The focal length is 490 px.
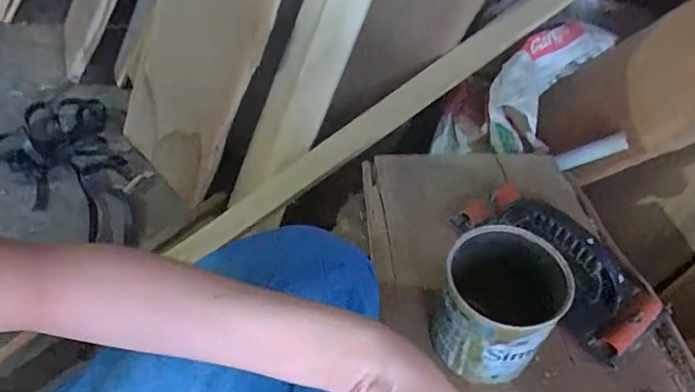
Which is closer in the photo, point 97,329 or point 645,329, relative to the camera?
point 97,329

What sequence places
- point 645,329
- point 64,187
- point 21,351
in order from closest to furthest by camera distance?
point 645,329, point 21,351, point 64,187

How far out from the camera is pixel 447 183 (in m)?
0.614

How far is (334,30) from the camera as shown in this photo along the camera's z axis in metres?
0.778

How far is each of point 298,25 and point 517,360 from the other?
2.096ft

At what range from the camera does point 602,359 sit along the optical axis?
0.471 m

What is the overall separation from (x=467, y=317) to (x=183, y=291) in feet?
0.733

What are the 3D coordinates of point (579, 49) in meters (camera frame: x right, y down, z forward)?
(0.350, -0.221, 0.744)

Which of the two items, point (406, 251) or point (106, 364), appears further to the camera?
point (406, 251)

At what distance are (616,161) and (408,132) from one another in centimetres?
30.9

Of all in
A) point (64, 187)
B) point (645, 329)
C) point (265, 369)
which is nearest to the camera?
point (265, 369)

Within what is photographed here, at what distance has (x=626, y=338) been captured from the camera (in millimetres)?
473

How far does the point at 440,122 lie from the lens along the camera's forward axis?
779 millimetres

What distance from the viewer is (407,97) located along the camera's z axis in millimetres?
771

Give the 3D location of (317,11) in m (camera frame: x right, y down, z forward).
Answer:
(-0.047, -0.292, 0.785)

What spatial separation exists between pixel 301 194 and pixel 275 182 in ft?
0.160

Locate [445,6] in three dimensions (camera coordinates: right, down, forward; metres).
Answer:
(0.162, -0.314, 0.820)

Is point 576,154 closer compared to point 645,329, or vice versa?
point 645,329

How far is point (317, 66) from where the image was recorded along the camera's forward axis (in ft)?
2.676

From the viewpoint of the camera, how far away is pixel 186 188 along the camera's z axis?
1.141m

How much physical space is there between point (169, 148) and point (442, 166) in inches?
26.02

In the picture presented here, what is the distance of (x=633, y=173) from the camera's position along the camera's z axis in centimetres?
71.8

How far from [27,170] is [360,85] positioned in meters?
0.723
